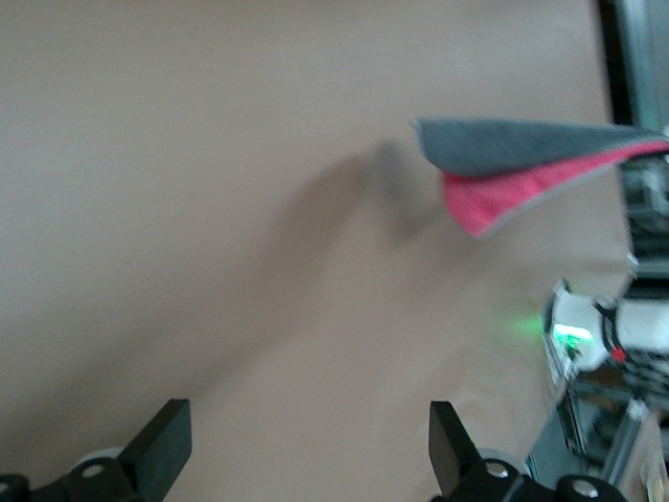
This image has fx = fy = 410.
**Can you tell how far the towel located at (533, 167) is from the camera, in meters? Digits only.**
0.503

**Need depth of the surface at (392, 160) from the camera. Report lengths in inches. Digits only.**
26.4

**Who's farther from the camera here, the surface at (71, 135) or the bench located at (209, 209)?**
bench located at (209, 209)

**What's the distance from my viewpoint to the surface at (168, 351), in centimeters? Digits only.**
43.9

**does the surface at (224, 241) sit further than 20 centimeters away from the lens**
Yes.

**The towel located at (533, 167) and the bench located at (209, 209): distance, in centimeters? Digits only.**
39.8

